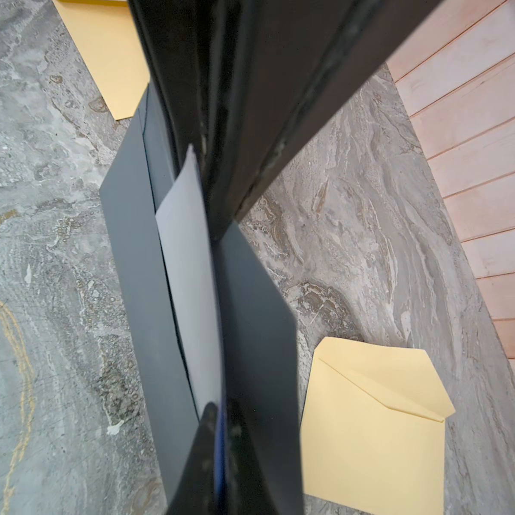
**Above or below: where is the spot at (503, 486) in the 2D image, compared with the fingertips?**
Below

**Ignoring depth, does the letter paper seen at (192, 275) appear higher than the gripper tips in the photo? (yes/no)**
Yes

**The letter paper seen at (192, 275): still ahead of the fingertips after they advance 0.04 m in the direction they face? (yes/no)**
No

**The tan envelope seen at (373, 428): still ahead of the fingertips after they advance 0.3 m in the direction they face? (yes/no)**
No

